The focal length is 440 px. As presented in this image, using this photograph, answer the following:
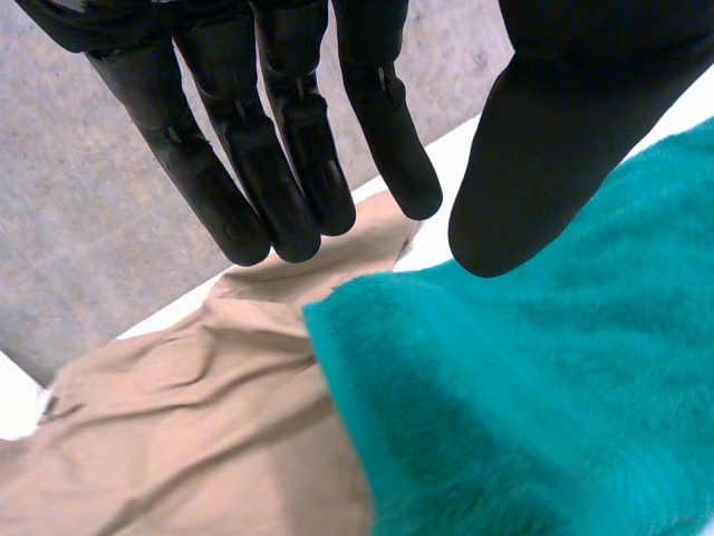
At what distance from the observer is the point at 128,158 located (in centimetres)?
53.2

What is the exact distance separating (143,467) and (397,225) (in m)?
0.246

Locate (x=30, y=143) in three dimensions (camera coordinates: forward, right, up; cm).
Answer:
(49.3, -37.2, 14.6)

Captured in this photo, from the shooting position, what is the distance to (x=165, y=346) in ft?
1.190

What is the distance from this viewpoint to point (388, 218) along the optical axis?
354 millimetres

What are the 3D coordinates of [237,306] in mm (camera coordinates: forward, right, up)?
(314, -87, -25)

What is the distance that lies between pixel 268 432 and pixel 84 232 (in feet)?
1.389

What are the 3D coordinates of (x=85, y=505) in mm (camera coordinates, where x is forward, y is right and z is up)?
(257, -161, -138)

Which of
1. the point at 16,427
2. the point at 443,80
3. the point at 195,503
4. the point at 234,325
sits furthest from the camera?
the point at 443,80

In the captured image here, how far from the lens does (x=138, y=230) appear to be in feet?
1.835

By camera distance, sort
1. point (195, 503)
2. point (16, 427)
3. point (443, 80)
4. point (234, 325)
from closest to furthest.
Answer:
point (195, 503) < point (234, 325) < point (16, 427) < point (443, 80)

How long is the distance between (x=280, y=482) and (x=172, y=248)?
1.405ft

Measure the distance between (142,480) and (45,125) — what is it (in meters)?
0.436

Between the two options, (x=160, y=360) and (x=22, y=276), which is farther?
(x=22, y=276)

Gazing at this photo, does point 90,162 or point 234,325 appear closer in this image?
point 234,325

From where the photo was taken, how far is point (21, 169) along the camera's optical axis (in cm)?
49.7

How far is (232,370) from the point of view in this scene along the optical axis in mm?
316

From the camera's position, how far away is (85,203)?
529mm

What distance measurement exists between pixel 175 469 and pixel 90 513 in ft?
0.171

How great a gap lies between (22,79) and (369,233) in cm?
43.3

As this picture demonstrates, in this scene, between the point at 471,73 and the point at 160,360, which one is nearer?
the point at 160,360

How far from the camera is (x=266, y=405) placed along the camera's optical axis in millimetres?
278

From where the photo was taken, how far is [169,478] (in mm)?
251
